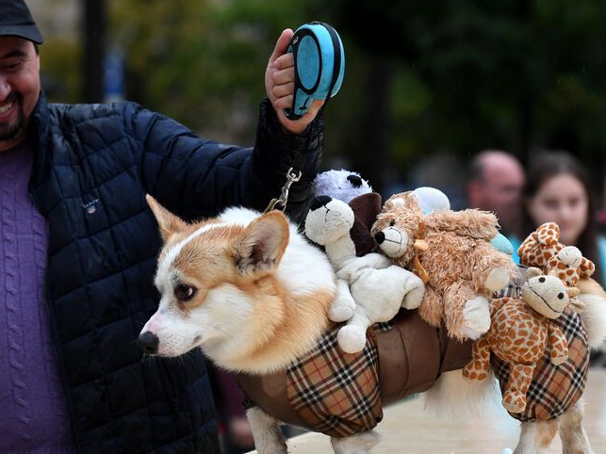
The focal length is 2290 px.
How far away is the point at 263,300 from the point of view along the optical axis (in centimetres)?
596

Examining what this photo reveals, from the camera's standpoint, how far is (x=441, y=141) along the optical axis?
4824cm

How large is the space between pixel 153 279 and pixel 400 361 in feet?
6.26

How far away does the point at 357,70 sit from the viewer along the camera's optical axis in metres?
49.0

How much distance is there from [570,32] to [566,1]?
41 centimetres

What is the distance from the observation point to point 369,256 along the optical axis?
20.5ft

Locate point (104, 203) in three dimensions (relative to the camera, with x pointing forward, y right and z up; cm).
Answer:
(798, -69, 8)

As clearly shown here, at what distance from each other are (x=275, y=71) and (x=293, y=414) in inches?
41.3

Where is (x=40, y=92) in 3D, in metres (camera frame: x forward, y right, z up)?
(8.21, -0.94, 0.48)

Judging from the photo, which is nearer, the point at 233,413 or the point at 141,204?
the point at 141,204

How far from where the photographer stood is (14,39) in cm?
801

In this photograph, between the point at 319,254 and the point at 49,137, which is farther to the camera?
the point at 49,137

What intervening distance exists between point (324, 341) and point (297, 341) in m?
0.09

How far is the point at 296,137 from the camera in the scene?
6759 mm

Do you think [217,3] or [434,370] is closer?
[434,370]

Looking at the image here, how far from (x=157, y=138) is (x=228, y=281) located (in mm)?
2356

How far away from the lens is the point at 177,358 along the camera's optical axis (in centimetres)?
807

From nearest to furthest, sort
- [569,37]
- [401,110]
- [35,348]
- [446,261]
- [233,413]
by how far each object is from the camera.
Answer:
[446,261], [35,348], [233,413], [569,37], [401,110]

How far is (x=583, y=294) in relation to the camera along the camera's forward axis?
6.66 metres

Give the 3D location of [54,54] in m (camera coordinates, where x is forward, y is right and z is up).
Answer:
(49.38, -5.36, 3.73)

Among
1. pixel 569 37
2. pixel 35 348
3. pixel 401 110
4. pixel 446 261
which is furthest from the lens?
pixel 401 110

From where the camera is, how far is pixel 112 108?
847 cm

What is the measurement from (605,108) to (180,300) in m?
36.3
